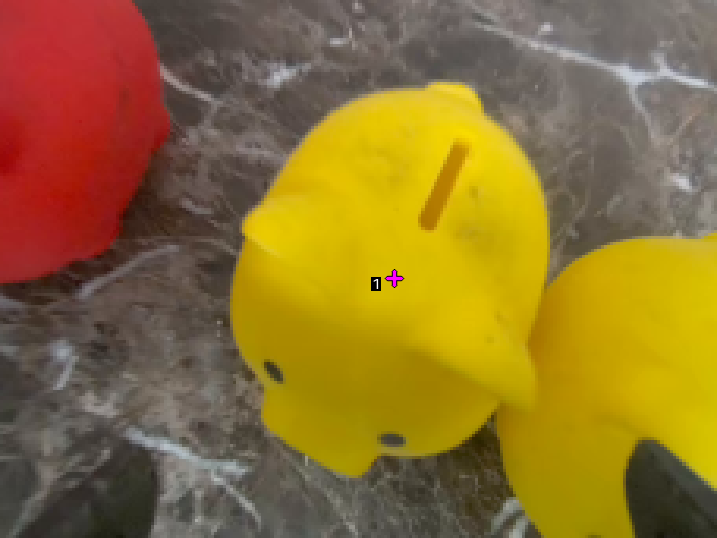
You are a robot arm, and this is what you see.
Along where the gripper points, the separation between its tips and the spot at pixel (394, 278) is 1.4 inches.
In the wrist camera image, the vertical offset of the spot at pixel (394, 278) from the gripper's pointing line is 0.7 inches up.
